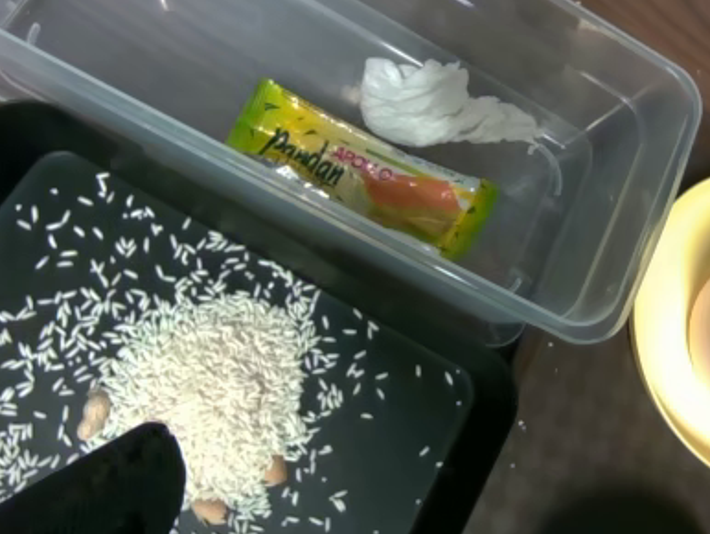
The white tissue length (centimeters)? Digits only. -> 8.3
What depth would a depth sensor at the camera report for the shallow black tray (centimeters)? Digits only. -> 27.3
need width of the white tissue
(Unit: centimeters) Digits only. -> 3.9
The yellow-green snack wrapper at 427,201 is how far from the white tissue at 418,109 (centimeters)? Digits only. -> 4.7
